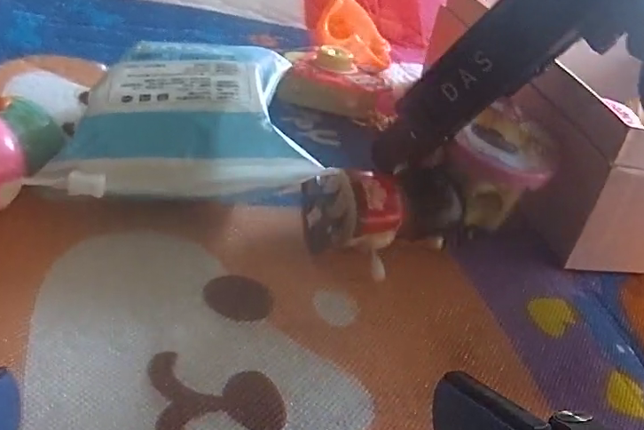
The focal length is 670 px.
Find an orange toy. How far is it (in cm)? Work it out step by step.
Location: (346, 27)
Edges: (322, 14), (390, 48)
Size in pixels = √((390 - 322)² + (48 - 14)²) = 76 px
Actual size ≈ 4.7 cm
Distance from the camera = focal length · actual size / size in pixels = 670 · 4.7 / 76 = 41.4 cm
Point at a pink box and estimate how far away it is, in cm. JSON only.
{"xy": [622, 203], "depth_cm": 23.4}
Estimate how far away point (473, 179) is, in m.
0.223
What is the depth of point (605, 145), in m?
0.230
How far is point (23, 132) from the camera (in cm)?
23.1
